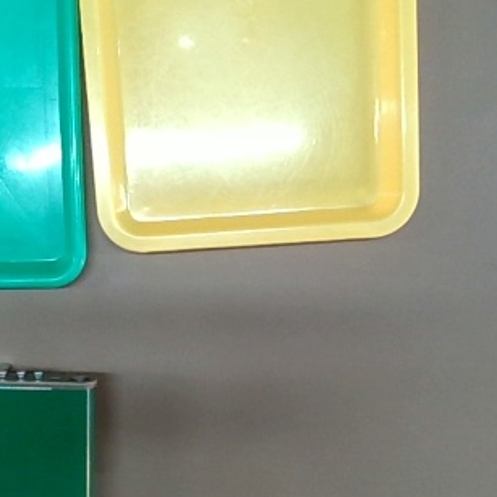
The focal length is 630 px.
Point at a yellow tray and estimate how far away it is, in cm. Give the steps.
Position in the image: (250, 36)
Opposite edges: (88, 81), (415, 77)
Apparent size = √((415 - 88)² + (81 - 77)²) = 327 px
Physical size ≈ 26.3 cm
Distance = focal length · physical size / apparent size = 630 · 26.3 / 327 = 50.7 cm
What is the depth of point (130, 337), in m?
0.556
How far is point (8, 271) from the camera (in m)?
0.539
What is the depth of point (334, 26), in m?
0.518
